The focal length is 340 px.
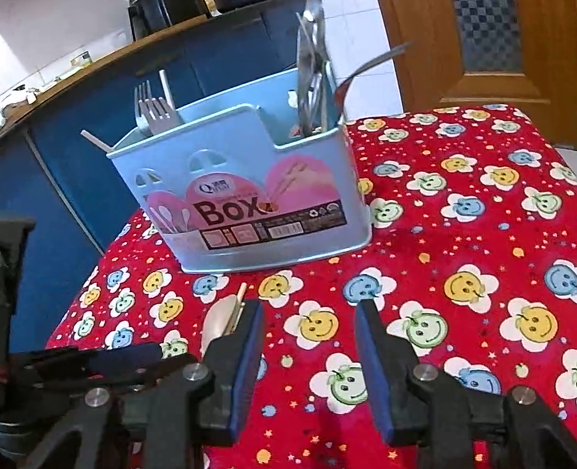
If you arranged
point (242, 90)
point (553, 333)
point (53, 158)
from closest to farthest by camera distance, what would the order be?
point (553, 333) < point (242, 90) < point (53, 158)

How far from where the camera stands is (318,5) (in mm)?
208

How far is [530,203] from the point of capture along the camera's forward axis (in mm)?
233

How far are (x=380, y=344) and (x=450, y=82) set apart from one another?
142.2 cm

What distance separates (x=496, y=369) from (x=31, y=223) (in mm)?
250

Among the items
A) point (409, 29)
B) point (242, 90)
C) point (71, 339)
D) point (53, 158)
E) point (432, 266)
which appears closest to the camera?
point (432, 266)

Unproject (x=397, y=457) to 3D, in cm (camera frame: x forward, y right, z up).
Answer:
(14.2, 5.5, -11.8)

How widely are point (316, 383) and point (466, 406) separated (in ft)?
0.463

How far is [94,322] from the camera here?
319 mm

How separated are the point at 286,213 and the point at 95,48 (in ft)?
4.078

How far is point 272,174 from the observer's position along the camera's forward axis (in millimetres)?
234

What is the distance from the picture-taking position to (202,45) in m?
0.821

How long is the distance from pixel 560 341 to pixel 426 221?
0.152 meters

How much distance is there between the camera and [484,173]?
0.287m

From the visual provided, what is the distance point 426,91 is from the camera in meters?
1.261

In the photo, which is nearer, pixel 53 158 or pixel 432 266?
pixel 432 266

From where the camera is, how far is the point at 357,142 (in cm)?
42.2

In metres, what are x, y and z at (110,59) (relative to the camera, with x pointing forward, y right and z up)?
(0.592, -0.398, 0.377)

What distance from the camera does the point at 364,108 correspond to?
1.506m

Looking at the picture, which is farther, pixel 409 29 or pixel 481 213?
pixel 409 29

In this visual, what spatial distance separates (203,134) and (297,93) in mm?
80

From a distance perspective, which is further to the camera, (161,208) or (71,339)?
(71,339)

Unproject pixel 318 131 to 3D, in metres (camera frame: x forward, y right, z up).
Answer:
(0.248, 0.022, 0.078)
